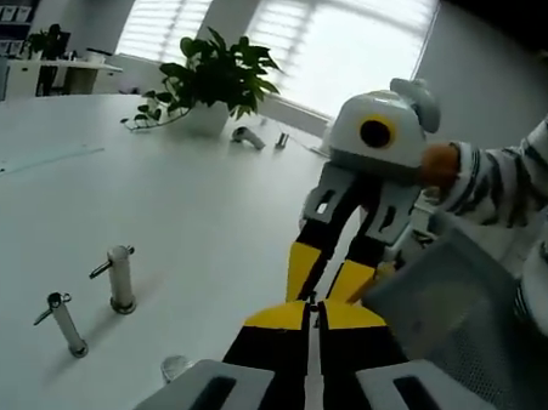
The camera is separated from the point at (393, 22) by 180.6 cm.
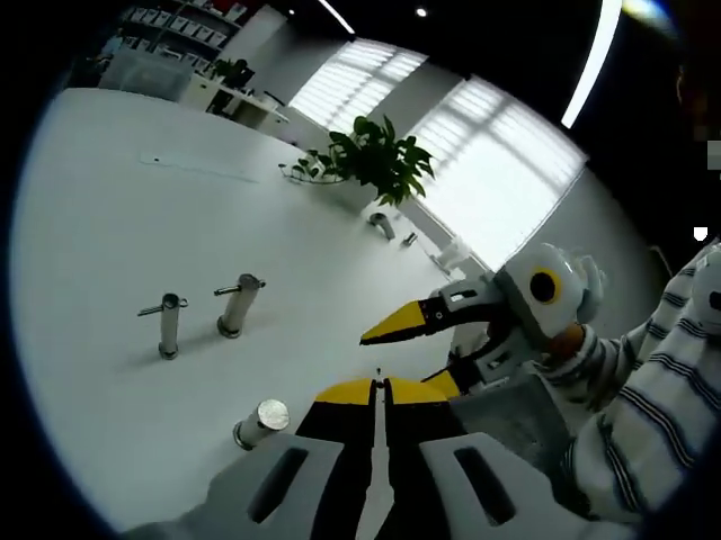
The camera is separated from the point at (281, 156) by 78.6 cm.
